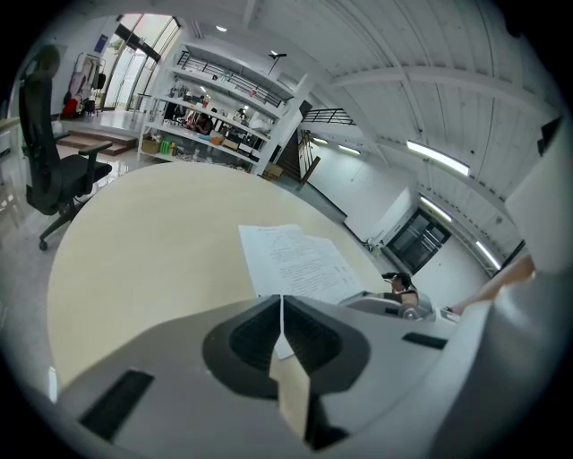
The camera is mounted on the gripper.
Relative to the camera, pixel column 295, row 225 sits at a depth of 46 cm.
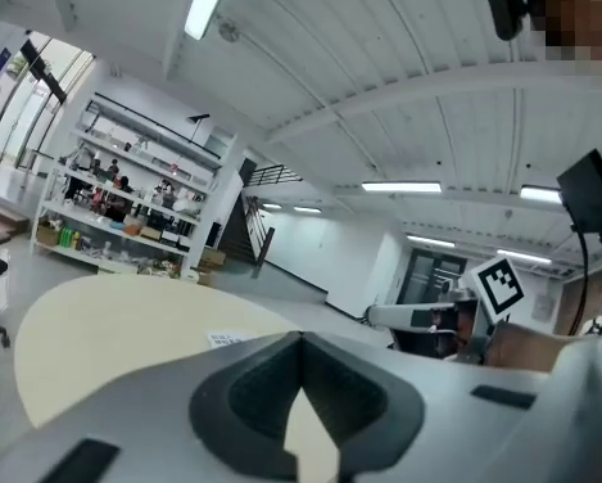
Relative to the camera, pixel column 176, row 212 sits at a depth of 214 cm.
